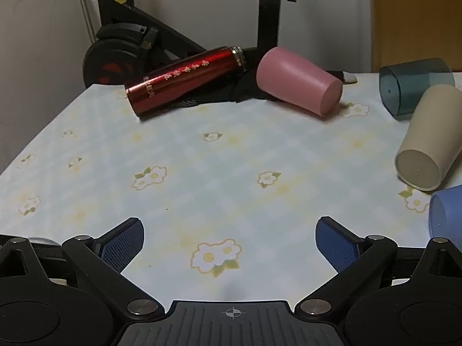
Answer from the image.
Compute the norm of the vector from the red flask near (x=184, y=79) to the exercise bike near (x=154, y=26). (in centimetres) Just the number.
57.5

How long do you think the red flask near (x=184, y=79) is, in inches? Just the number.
7.8

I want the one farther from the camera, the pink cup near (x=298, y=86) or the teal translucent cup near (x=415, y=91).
pink cup

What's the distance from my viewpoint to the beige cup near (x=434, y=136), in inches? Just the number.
8.9

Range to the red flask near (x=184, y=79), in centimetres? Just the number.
45.3

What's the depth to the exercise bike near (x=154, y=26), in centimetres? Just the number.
90.0

